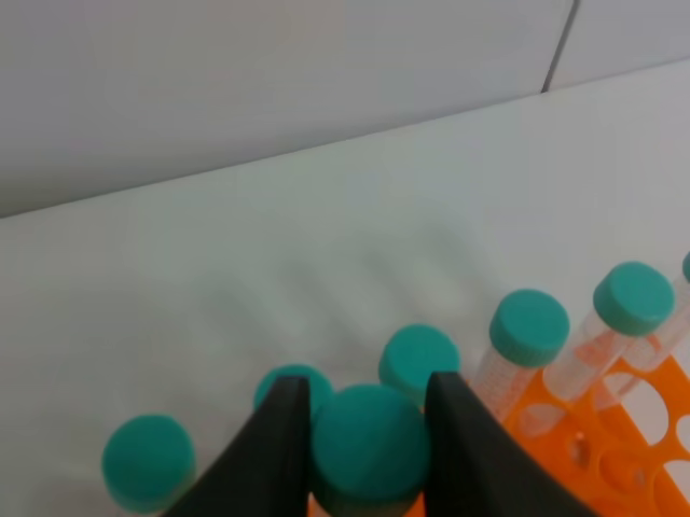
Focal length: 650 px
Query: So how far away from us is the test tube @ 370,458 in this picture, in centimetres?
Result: The camera is 10.5 centimetres from the test tube @ 370,458.
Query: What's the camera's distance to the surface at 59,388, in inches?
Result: It's roughly 10.9 inches from the lens.
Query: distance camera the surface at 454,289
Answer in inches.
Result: The surface at 454,289 sits about 12.9 inches away.
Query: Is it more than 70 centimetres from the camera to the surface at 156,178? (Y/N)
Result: N
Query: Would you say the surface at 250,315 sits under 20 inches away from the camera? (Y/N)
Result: Y
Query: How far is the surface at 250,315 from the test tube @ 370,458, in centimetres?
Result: Estimated: 20.9 centimetres.
